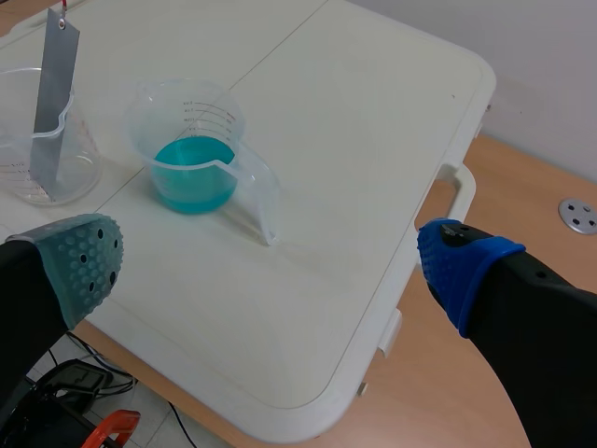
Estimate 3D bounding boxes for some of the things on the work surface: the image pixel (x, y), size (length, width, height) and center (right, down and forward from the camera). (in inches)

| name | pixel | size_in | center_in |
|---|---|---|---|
| clear plastic beaker | [187, 133] | [5.3, 3.5, 3.4] | [-3.2, -1.8, 12.5] |

